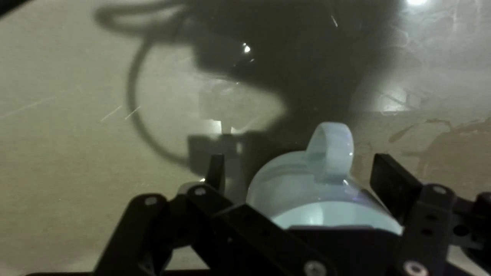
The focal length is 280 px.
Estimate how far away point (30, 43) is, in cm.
17.1
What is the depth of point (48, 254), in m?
0.231
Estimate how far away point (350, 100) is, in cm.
18.6
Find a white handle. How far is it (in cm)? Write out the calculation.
Position in the image: (330, 150)
Opposite edges: (329, 122), (329, 183)
Size in pixels = 183 - 122 = 61 px
Real size ≈ 3.1 cm
Depth = focal length * real size / size in pixels = 280 * 3.1 / 61 = 14.2 cm
